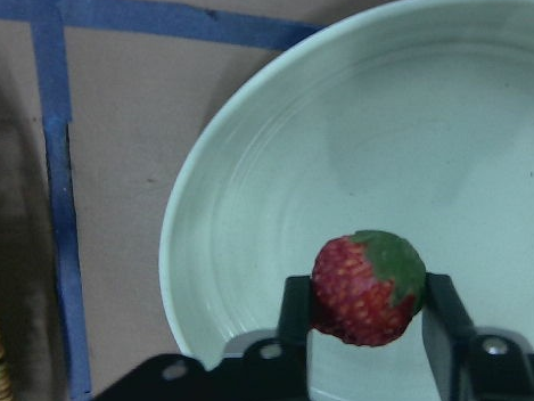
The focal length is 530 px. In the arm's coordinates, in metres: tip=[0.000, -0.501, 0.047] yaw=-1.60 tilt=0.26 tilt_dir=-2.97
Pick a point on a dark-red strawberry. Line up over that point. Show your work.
Dark-red strawberry: at (369, 275)
Spot straight below the gripper: (369, 306)
Gap right in the image ≈ -0.002 m
Gap up in the image ≈ 0.020 m
Image right, in the arm's axes = (cos(yaw), sin(yaw)) = (cos(-1.60), sin(-1.60)) = (-0.029, -1.000)
Image up, in the arm's axes = (-sin(yaw), cos(yaw)) = (1.000, -0.029)
Move = gap right · image right + gap up · image up = -0.002 · (-0.029, -1.000) + 0.020 · (1.000, -0.029) = (0.020, 0.001) m
New position = tip + move = (0.000, -0.501) + (0.020, 0.001) = (0.020, -0.500) m
Length of the move = √(0.020² + 0.001²) = 0.02002 m
Lined up before moving (within 0.02 m)? 0.02002 ≥ 0.02, so no
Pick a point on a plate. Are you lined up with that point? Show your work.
Plate: at (500, 128)
Spot straight below the gripper: (369, 306)
Gap right in the image ≈ 0.048 m
Gap up in the image ≈ 0.039 m
Image right, in the arm's axes = (cos(yaw), sin(yaw)) = (cos(-1.60), sin(-1.60)) = (-0.029, -1.000)
Image up, in the arm's axes = (-sin(yaw), cos(yaw)) = (1.000, -0.029)
Move = gap right · image right + gap up · image up = 0.048 · (-0.029, -1.000) + 0.039 · (1.000, -0.029) = (0.038, -0.049) m
New position = tip + move = (0.000, -0.501) + (0.038, -0.049) = (0.038, -0.550) m
Length of the move = √(0.038² + (-0.049)²) = 0.062 m
Lined up (within 0.02 m)? 0.062 ≥ 0.02, so no
